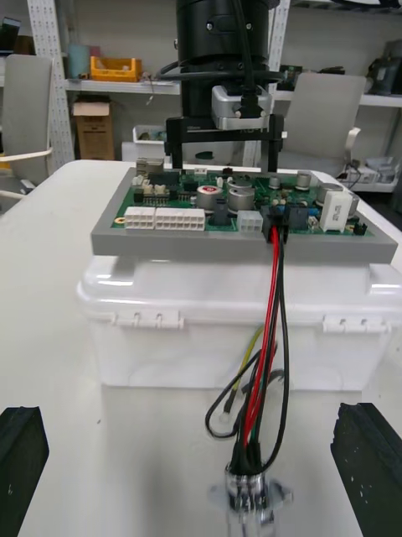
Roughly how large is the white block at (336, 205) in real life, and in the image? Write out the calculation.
Real size ≈ 2.4 cm
Opposite edges: (331, 230), (340, 191)
Apparent size = √((340 − 331)² + (230 − 191)²) = 40 px
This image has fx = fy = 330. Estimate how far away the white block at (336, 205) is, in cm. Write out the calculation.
Distance = focal length × real size / apparent size = 330 × 2.4 / 40 = 19.8 cm
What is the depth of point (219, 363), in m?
0.260
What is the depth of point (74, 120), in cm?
253.7
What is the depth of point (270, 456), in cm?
20.7
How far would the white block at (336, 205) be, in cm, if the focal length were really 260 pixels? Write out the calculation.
Distance = focal length × real size / apparent size = 260 × 2.4 / 40 = 15.6 cm
